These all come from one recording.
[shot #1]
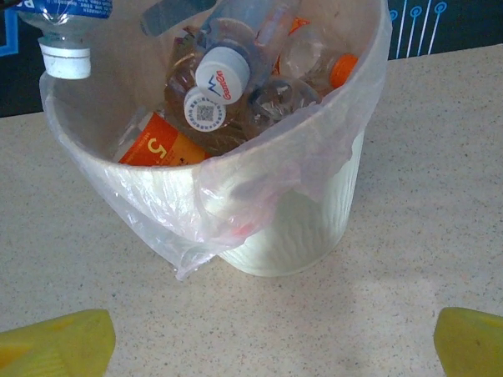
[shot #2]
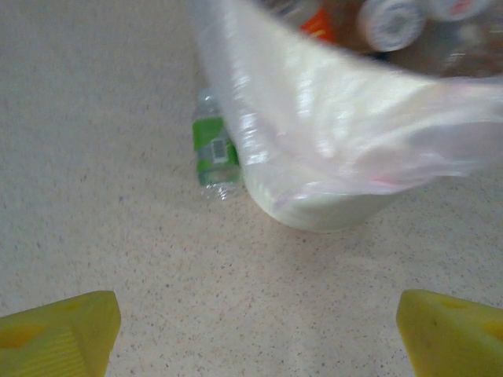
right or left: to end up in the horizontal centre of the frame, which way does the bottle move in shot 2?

Left

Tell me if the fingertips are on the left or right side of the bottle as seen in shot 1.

Right

